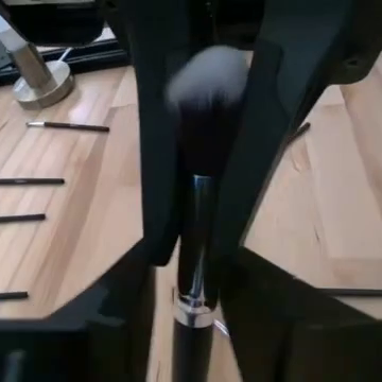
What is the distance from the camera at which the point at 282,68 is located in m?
0.076

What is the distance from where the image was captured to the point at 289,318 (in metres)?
0.062

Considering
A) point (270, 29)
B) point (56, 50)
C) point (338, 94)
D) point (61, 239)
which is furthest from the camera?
point (56, 50)

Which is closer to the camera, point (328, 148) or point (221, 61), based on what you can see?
point (221, 61)

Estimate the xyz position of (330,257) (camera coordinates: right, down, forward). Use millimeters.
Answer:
(98, 47, 254)

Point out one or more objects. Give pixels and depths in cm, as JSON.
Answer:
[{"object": "ferrule", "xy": [187, 311], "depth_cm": 8.9}, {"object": "makeup brush", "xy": [192, 213], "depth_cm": 8.2}]

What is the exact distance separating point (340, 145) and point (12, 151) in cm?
37.7

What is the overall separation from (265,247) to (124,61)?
1.282ft

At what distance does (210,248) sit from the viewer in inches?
3.20

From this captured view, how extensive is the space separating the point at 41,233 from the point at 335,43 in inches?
11.85

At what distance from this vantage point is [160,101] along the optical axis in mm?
82

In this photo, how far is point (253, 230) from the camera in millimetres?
281

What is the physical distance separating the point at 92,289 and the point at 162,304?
0.619 ft

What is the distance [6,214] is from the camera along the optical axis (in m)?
0.339

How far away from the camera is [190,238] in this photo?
8.3cm

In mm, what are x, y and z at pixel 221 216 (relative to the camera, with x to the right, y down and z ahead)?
(7, 6, 79)

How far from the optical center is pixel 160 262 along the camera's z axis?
0.083 meters

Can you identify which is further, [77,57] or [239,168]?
[77,57]
